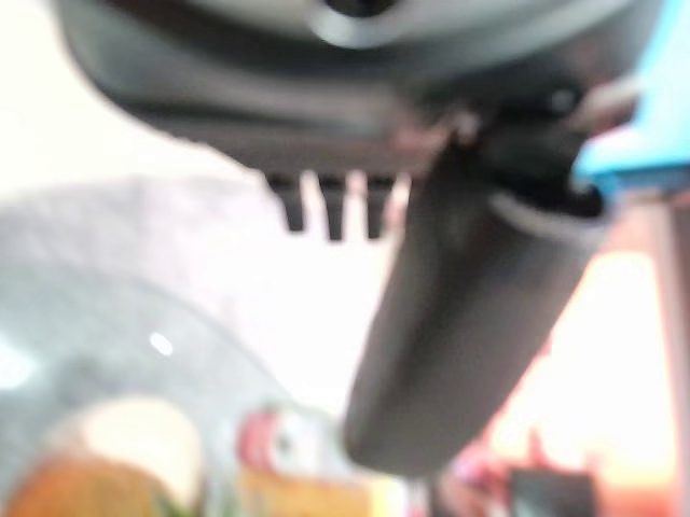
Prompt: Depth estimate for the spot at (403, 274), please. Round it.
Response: It's about 0.06 meters away.

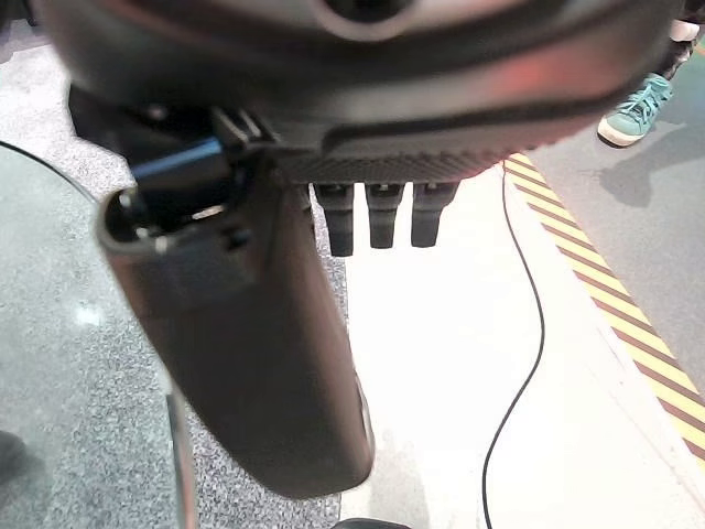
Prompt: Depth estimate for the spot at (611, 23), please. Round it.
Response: It's about 0.04 meters away.

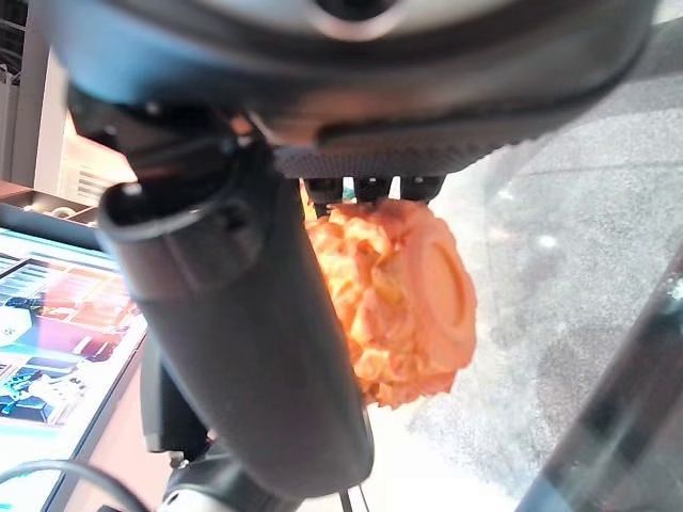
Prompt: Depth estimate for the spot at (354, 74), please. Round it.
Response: It's about 0.04 meters away.

